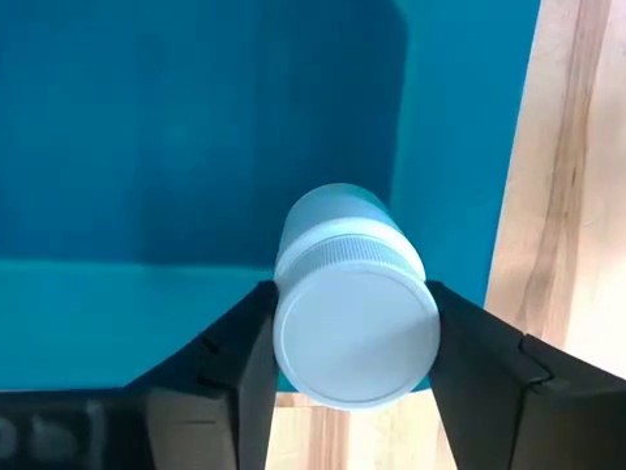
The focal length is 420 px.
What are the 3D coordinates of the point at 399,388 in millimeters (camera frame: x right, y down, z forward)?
(19, 33, 92)

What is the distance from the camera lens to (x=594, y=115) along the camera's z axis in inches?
6.94

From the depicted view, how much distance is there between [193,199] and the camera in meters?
0.16

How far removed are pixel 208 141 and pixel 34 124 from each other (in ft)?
0.20

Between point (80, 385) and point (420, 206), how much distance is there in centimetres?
16.3

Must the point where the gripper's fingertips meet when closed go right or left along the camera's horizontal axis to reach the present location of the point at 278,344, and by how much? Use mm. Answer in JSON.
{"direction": "left", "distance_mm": 19}

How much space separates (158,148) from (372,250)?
0.10 meters

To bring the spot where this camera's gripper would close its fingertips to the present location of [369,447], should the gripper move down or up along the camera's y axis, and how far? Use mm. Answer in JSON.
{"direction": "down", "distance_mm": 85}

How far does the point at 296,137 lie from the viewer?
0.16 metres

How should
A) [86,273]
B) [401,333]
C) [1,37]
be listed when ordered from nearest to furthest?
[401,333]
[1,37]
[86,273]

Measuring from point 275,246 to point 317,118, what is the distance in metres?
0.05

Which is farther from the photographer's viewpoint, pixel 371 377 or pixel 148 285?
pixel 148 285

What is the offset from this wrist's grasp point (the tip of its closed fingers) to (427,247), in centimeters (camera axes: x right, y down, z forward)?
(3.5, -1.2, 6.6)

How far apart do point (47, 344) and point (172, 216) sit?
78 millimetres

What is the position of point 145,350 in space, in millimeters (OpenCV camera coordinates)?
(-71, 49, 181)

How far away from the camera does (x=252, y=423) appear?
7.7cm

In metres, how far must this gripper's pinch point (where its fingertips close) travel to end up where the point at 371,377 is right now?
0.02

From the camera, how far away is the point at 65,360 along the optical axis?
0.18 metres

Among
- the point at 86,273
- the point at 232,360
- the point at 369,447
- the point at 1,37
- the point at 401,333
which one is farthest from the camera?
the point at 369,447

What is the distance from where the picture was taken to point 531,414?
5.9 cm

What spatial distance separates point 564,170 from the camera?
184 mm

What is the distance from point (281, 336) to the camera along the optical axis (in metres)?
0.09

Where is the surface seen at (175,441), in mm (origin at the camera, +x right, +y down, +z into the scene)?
(-15, 22, 45)

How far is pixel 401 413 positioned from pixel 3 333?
6.95 inches

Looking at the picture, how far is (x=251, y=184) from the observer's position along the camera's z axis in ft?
0.54

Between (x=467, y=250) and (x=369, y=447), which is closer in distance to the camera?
(x=467, y=250)

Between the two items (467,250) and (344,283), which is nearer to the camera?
(344,283)
